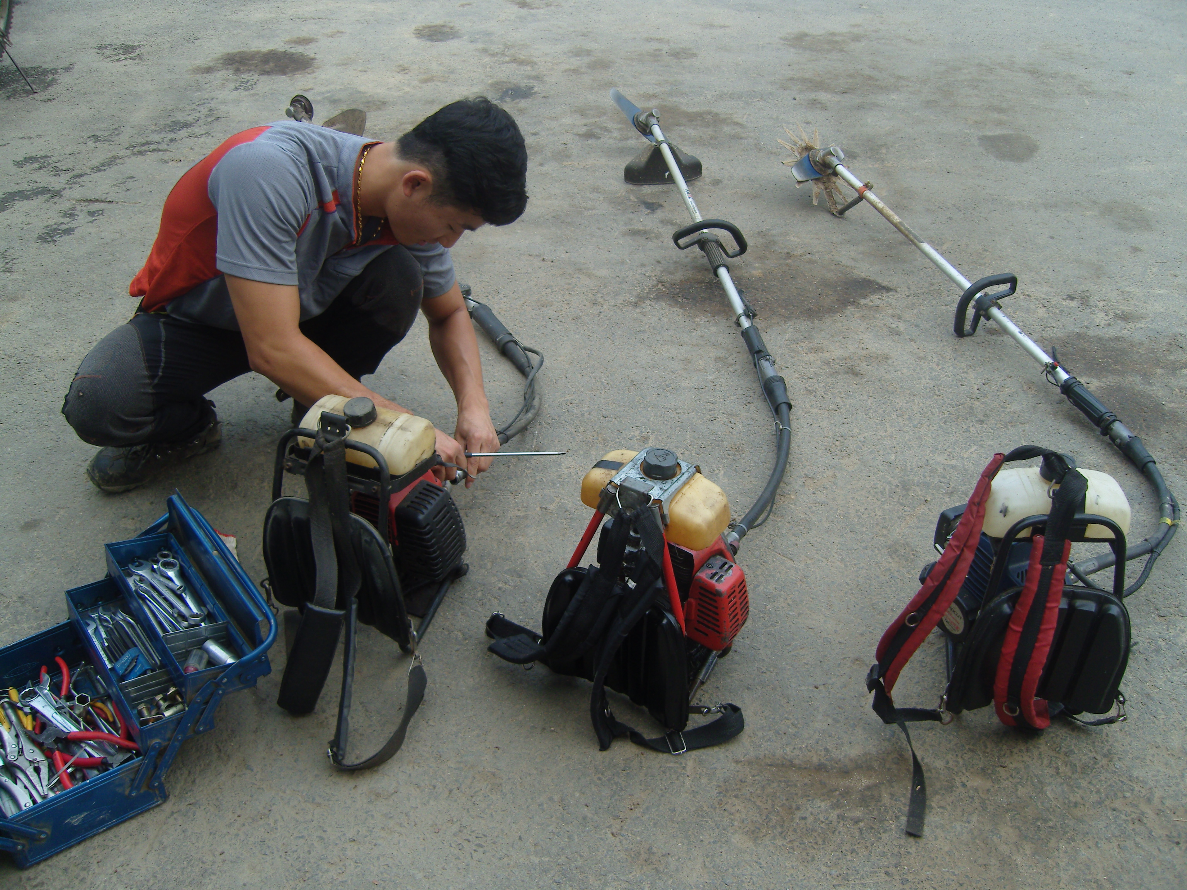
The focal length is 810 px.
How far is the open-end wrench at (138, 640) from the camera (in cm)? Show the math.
Edges: (108, 620), (160, 666)
Real span across the line of sight ≈ 15.5 cm
Span in pixels = √((160 − 108)² + (666 − 620)²) = 69 px
Distance = focal length × real span / span in pixels = 810 × 15.5 / 69 = 182.0 cm
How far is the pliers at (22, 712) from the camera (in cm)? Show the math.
Edges: (11, 687), (32, 729)
Real span across the line of sight ≈ 9.6 cm
Span in pixels = √((32 − 11)² + (729 − 687)²) = 47 px
Distance = focal length × real span / span in pixels = 810 × 9.6 / 47 = 165.4 cm
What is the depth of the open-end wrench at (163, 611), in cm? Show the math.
Edges: (135, 585), (181, 630)
Real span across the line of sight ≈ 14.6 cm
Span in pixels = √((181 − 135)² + (630 − 585)²) = 64 px
Distance = focal length × real span / span in pixels = 810 × 14.6 / 64 = 184.8 cm
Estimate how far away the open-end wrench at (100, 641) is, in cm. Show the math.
Edges: (90, 611), (112, 665)
Real span across the line of sight ≈ 12.8 cm
Span in pixels = √((112 − 90)² + (665 − 611)²) = 58 px
Distance = focal length × real span / span in pixels = 810 × 12.8 / 58 = 178.8 cm
